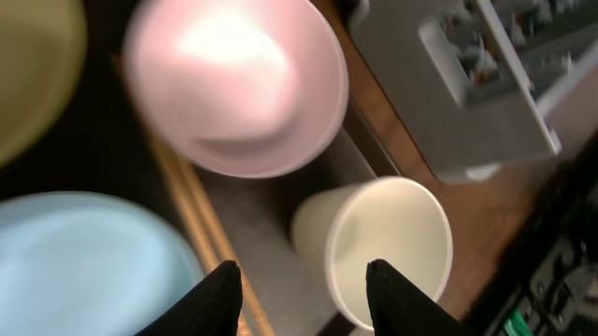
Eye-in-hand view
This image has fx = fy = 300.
Seen from the camera, which is farther off, the surface at (454, 218) or the surface at (75, 238)? Answer: the surface at (454, 218)
Quick one: depth of the surface at (274, 60)? In cm, please. Answer: 21.5cm
By how much does the camera's distance to the surface at (543, 166) exceed its distance to the surface at (402, 22)? In cm, please. Answer: 11.9cm
Depth check: which is nearer the camera, the surface at (329, 175) or the surface at (127, 142)? Answer: the surface at (127, 142)
how far between the surface at (329, 175) and the surface at (127, 142)
In cm, please. Answer: 13.9cm
